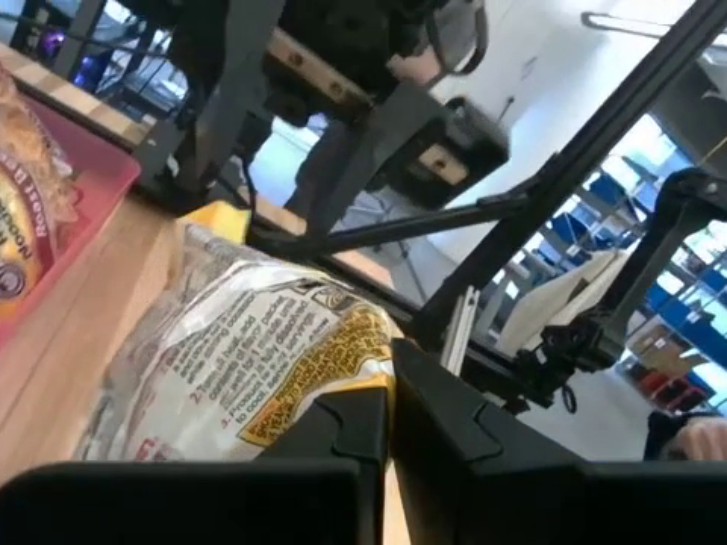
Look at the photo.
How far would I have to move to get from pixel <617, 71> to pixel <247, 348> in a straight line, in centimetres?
452 centimetres
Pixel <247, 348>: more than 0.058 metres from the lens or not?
Yes
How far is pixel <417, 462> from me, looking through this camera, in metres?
0.08 metres
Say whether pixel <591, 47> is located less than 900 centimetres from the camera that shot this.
Yes
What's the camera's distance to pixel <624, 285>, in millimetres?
641 millimetres
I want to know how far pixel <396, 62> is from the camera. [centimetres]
21 centimetres
